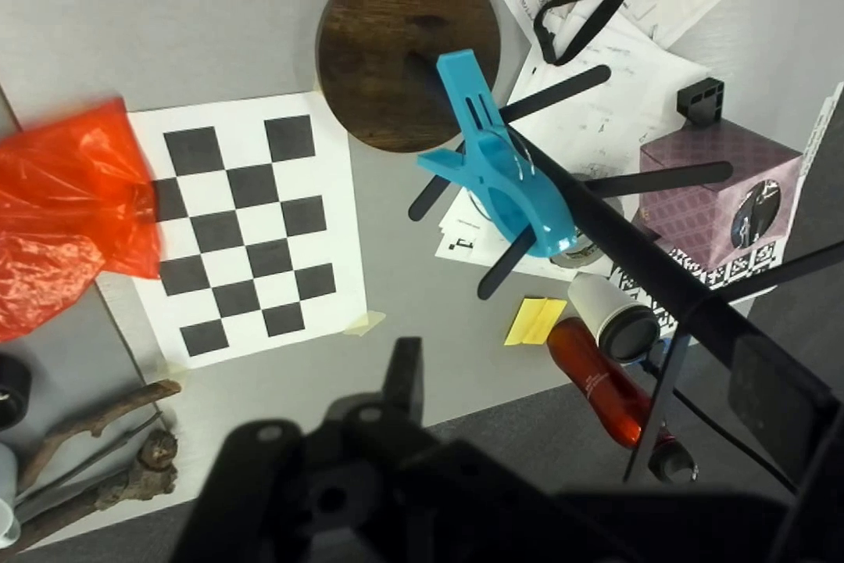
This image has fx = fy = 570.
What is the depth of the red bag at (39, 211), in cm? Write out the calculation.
Physical size ≈ 13.9 cm
Edge pixels: (11, 136), (74, 300)
Apparent size = √((74 − 11)² + (300 − 136)²) = 176 px
Depth = focal length × physical size / apparent size = 570 × 13.9 / 176 = 45.0 cm
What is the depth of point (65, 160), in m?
0.440
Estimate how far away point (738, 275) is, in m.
0.912
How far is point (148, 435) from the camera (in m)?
0.613
